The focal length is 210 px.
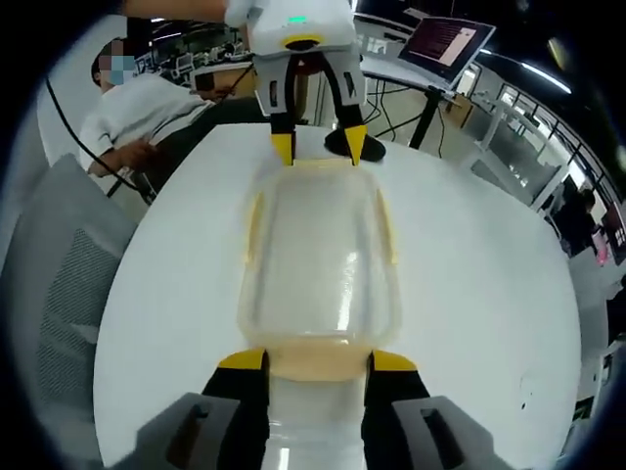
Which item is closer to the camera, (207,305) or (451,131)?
(207,305)

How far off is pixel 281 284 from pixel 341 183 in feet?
0.530

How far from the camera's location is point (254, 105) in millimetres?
636

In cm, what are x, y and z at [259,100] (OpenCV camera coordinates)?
(-5.3, -14.5, 15.7)

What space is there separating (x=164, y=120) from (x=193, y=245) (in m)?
0.643

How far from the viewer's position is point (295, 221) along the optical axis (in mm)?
225

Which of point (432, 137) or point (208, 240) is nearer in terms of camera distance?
point (208, 240)

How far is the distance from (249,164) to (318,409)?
12.20 inches

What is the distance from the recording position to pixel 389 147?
34.2cm

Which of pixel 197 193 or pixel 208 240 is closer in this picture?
pixel 208 240

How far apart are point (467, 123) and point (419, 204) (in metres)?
4.111

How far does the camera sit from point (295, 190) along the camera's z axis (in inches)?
9.93

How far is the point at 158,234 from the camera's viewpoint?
0.664ft

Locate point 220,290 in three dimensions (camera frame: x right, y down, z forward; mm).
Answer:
(-89, 39, 179)

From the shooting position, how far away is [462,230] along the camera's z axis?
25.0 centimetres

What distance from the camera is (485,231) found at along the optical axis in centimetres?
25.8

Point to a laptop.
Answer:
[445, 39]

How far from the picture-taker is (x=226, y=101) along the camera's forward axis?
64.3 cm
